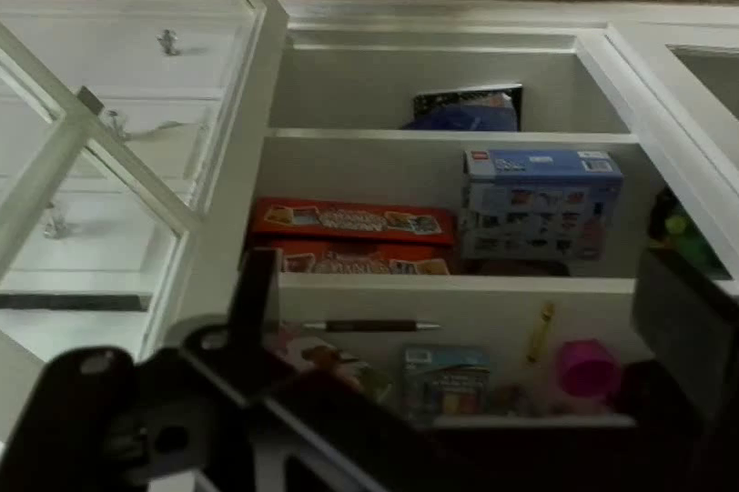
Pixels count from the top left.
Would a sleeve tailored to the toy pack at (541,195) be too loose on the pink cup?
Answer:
Yes
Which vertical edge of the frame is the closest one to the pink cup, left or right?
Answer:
Right
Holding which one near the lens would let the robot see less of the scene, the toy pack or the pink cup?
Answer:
The toy pack
